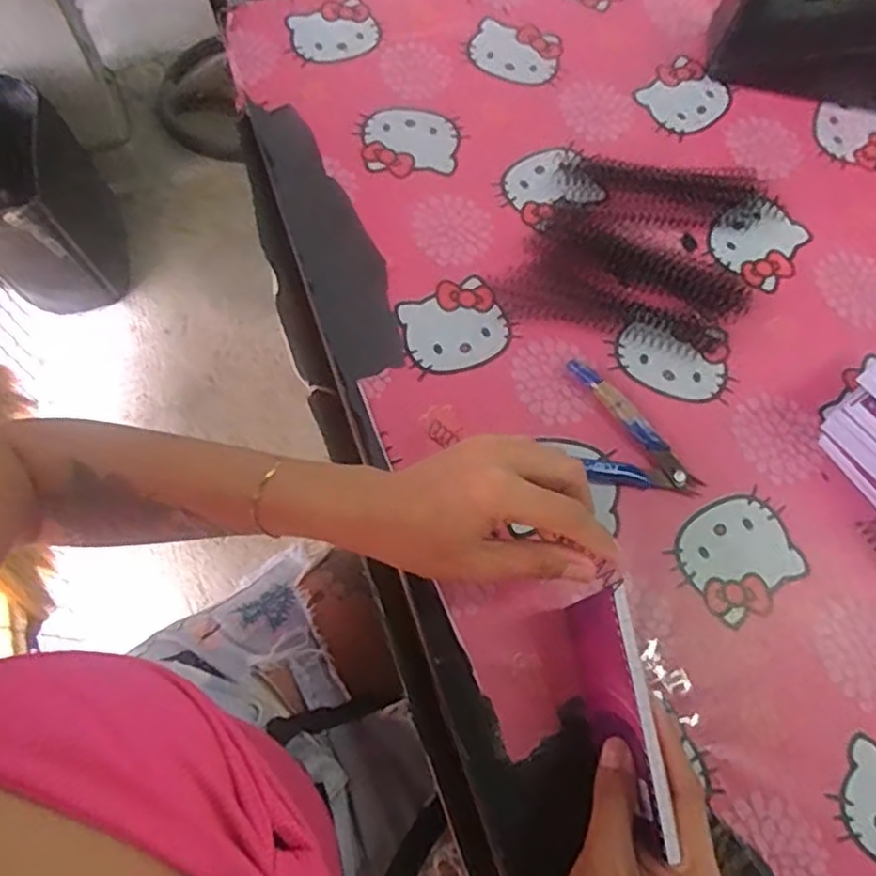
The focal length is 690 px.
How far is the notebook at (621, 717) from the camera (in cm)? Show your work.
Endpoints: (608, 583), (664, 863)
Real size ≈ 15.9 cm
Size in pixels = √((664 - 608)² + (863 - 583)²) = 286 px
Depth = focal length · real size / size in pixels = 690 · 15.9 / 286 = 38.4 cm
